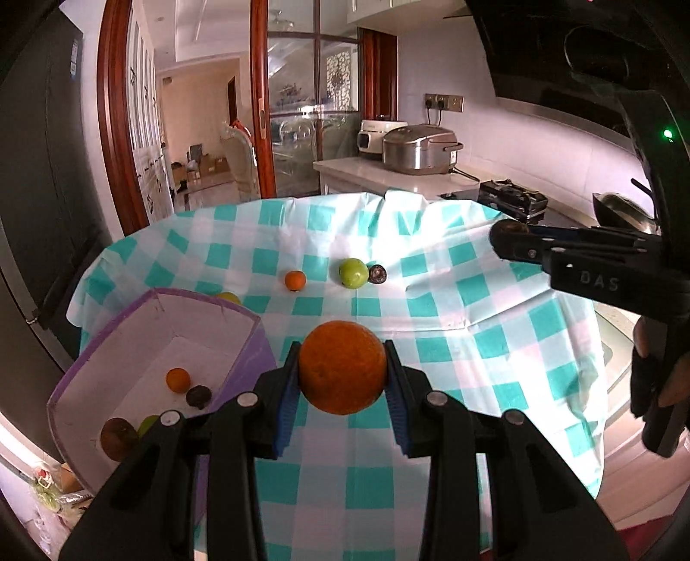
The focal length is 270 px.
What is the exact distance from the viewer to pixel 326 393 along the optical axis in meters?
0.096

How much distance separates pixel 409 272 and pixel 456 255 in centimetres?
11.3

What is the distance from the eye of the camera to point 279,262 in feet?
1.922

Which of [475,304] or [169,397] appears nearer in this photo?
[169,397]

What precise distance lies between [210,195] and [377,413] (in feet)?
14.147

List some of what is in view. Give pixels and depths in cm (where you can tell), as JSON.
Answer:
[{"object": "dark fruit", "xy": [199, 396], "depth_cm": 31.7}, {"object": "purple box", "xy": [242, 371], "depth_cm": 27.3}, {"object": "brown fruit", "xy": [117, 438]}]

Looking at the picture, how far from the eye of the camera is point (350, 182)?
3.619 ft

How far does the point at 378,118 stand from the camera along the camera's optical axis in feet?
3.963

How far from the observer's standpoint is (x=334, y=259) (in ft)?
1.982

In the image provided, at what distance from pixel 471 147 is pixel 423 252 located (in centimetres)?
91.6

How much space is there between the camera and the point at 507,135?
2.944 ft

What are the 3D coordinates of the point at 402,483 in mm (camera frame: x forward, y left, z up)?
(250, -70, -239)

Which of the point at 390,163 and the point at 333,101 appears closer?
the point at 390,163

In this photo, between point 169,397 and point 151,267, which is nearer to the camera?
point 169,397

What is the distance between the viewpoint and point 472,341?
0.435 metres

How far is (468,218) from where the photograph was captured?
0.579 meters

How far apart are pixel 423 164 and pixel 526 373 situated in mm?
916

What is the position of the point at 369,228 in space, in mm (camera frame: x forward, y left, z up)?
(592, -57, 127)
